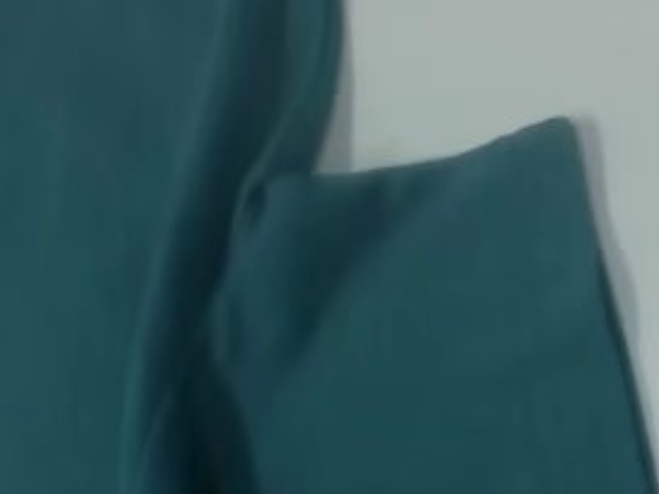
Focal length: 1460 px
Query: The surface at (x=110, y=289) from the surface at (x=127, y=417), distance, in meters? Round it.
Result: Roughly 0.05 m in a straight line.
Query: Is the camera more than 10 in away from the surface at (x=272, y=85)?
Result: Yes.
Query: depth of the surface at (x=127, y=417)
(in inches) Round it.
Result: The depth is 13 in.
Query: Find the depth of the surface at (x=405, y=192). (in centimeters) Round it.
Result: The depth is 35 cm.
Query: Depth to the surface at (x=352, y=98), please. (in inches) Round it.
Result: Close to 15 in.
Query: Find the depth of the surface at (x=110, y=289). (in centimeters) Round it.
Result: It's about 38 cm away.
